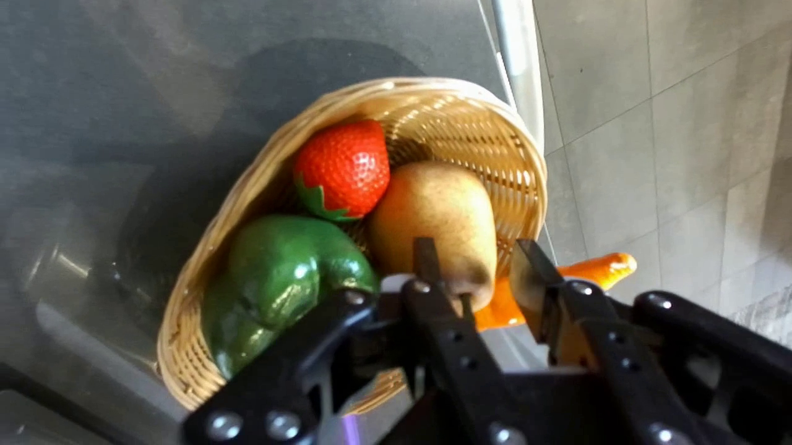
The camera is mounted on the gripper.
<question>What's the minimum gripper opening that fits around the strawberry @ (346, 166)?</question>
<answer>1.7 in</answer>
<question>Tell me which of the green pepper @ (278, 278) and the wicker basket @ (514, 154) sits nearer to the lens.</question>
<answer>the green pepper</answer>
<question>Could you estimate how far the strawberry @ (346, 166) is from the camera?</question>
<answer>7.5 in</answer>
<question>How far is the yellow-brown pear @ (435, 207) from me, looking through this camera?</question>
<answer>7.7 in</answer>
